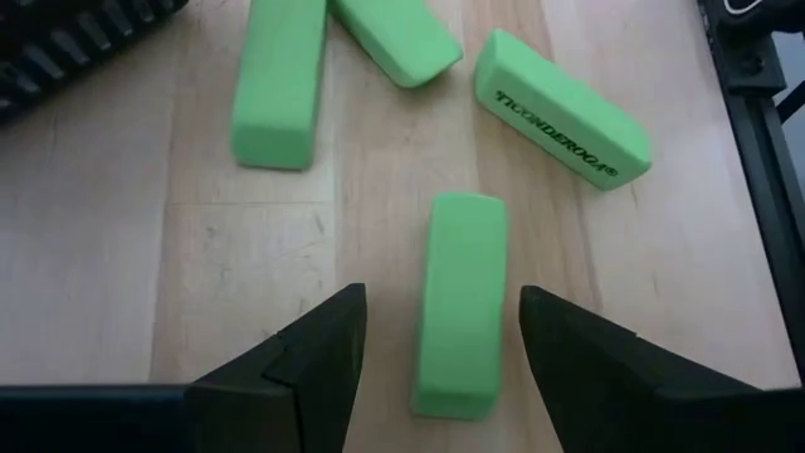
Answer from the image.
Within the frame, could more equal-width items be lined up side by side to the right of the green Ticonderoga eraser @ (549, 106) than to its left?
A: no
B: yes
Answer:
A
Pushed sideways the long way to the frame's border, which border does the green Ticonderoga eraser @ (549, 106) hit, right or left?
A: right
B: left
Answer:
B
